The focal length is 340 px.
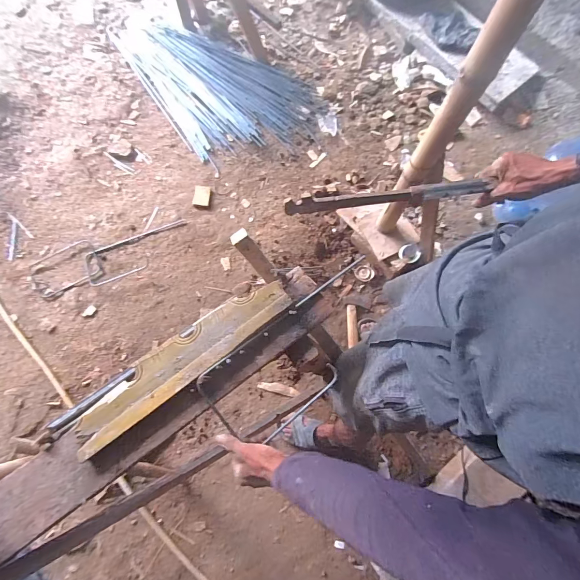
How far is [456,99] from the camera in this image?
2.378 feet

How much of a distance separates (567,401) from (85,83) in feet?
7.691

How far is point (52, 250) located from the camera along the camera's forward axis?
4.857 ft

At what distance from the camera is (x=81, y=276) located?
144.4cm

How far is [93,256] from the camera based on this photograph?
1459mm

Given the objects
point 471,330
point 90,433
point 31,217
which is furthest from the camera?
point 31,217

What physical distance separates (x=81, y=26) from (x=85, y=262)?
157.9cm

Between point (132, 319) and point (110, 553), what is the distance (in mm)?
888

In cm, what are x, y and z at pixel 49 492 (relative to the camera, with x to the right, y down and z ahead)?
(-41.4, 34.9, 57.8)

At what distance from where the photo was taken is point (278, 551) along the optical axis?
51.03 inches

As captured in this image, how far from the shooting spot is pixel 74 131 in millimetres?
1685

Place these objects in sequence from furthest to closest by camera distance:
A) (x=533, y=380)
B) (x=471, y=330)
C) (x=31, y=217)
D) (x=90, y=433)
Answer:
(x=31, y=217), (x=90, y=433), (x=471, y=330), (x=533, y=380)

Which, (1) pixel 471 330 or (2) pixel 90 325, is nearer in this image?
(1) pixel 471 330

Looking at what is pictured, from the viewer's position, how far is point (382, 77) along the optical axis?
6.179 ft

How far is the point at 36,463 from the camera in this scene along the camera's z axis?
0.593 m

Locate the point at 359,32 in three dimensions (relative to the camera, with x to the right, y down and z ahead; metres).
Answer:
(0.400, -1.491, 1.939)

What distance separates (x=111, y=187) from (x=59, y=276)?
46.6cm

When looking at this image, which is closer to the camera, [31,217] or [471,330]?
[471,330]

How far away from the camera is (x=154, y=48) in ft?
6.042

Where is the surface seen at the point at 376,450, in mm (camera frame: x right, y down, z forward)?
(359, 668, 1395)

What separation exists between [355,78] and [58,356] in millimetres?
2010

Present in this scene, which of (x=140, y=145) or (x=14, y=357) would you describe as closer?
(x=14, y=357)

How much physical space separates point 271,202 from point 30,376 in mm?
1254
